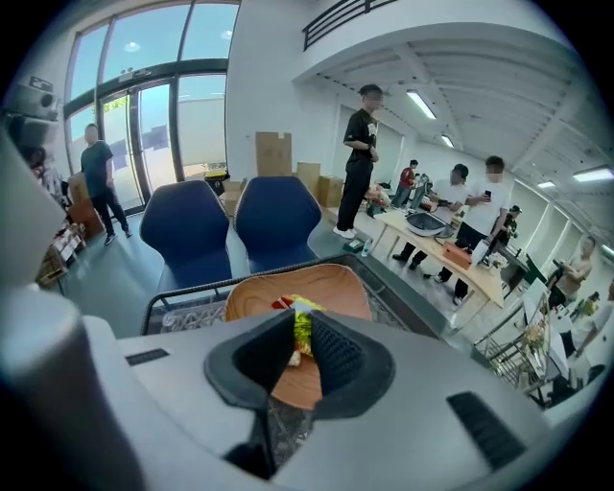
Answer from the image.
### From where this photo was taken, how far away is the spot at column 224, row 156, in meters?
2.424m

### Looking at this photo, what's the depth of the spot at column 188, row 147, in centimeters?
198.9cm

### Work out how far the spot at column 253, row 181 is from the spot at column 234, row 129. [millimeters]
2470mm

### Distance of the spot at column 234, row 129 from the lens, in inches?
80.5in

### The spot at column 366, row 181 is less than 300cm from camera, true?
yes

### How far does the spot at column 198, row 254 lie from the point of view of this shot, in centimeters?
67.2cm

